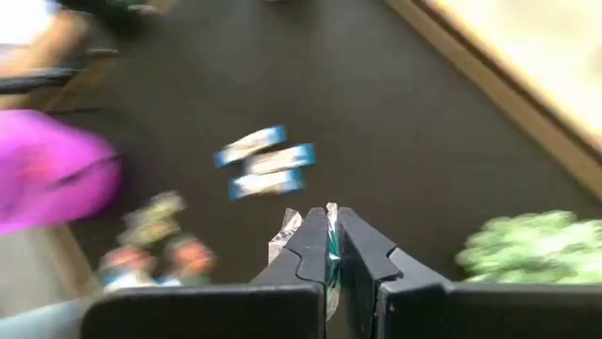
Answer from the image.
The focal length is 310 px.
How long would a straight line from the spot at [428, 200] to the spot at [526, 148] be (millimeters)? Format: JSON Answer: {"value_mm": 140}
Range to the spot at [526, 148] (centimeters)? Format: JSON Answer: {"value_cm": 39.4}
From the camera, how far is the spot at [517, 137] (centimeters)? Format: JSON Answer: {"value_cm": 39.7}
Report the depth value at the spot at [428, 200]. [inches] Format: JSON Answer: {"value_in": 16.3}
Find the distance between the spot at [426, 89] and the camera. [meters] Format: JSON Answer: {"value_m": 0.430}
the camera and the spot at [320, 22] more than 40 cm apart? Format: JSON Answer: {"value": true}
